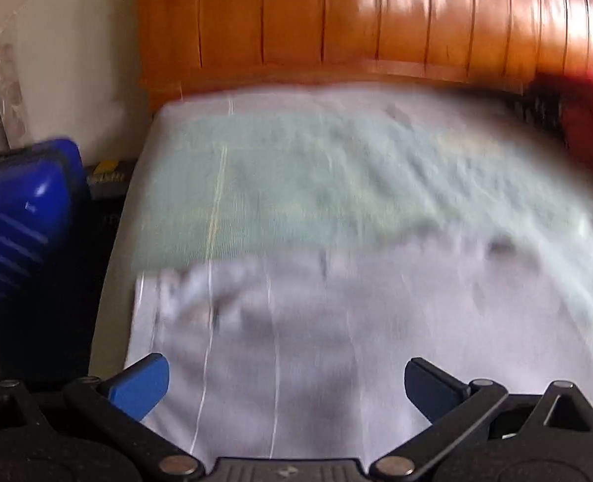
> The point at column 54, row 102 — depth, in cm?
70.5
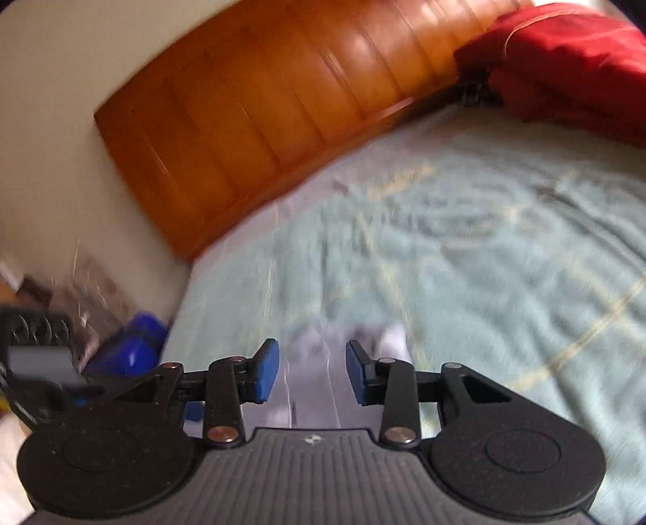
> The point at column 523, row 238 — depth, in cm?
22.6
